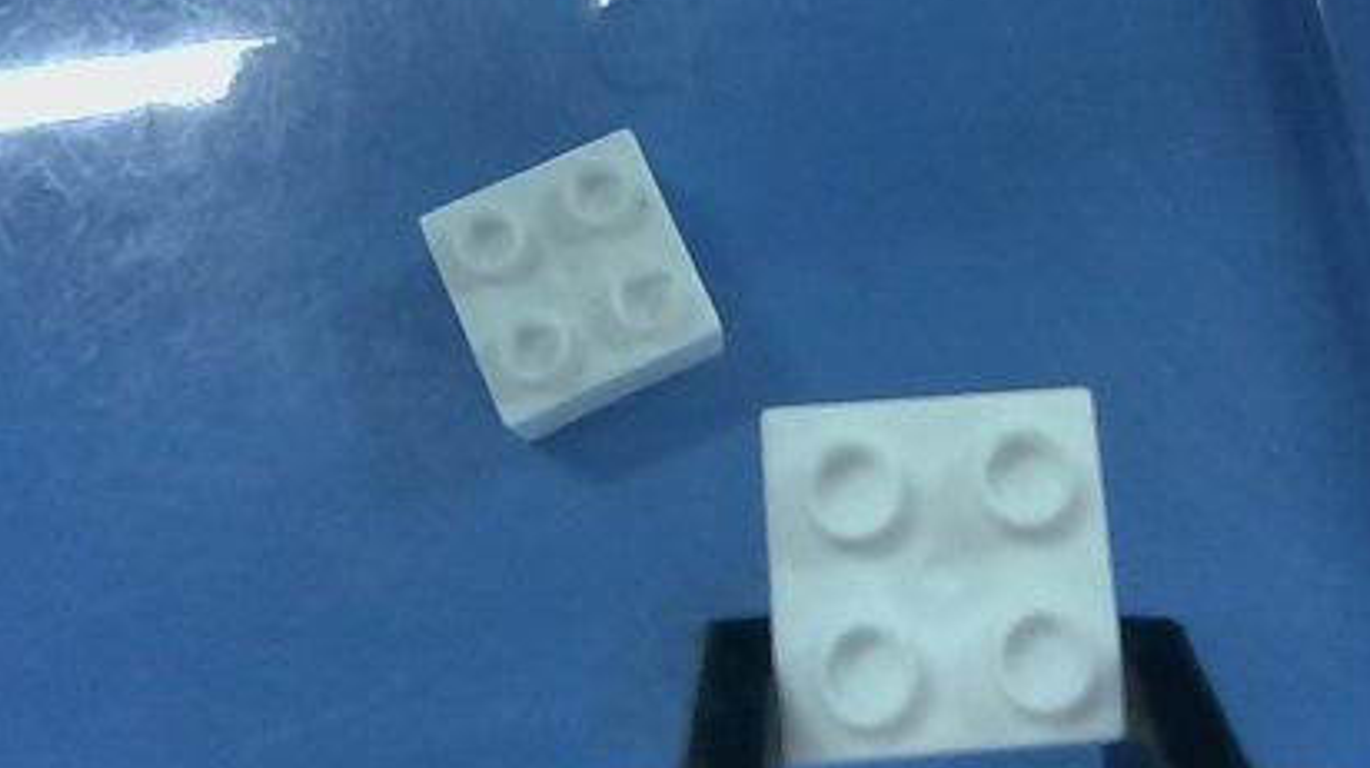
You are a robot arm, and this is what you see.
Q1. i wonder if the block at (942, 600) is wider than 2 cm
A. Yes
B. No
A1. A. Yes

